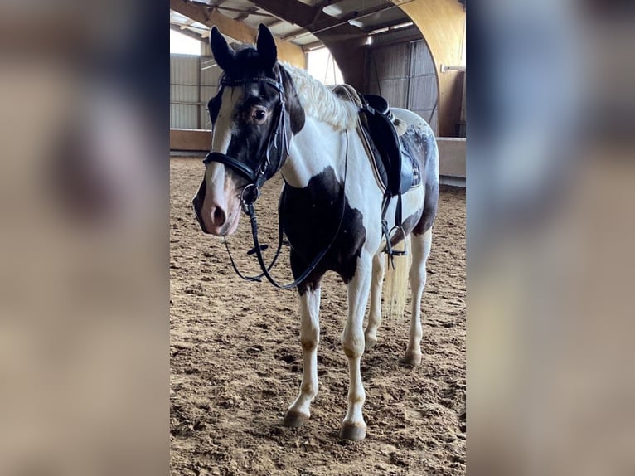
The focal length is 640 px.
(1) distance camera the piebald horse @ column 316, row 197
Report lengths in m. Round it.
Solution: Approximately 2.8 meters
